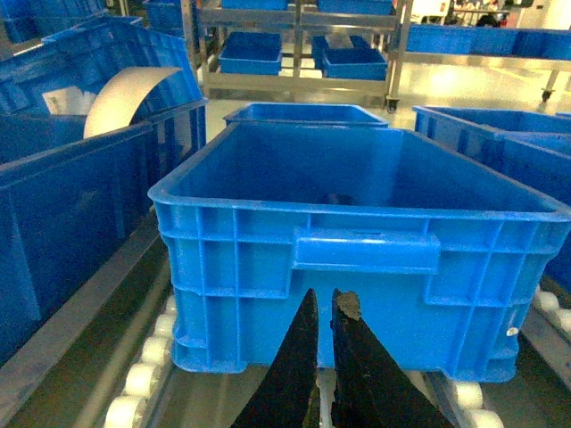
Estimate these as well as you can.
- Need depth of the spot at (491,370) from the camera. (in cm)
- 31.5 centimeters.
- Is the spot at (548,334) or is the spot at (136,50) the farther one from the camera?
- The spot at (136,50).
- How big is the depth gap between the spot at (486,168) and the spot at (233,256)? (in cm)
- 11.5 centimeters.
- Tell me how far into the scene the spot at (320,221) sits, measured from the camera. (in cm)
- 25.6 centimeters.
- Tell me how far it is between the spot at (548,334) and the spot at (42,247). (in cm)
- 50.8 centimeters.
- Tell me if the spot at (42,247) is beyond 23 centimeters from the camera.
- Yep.
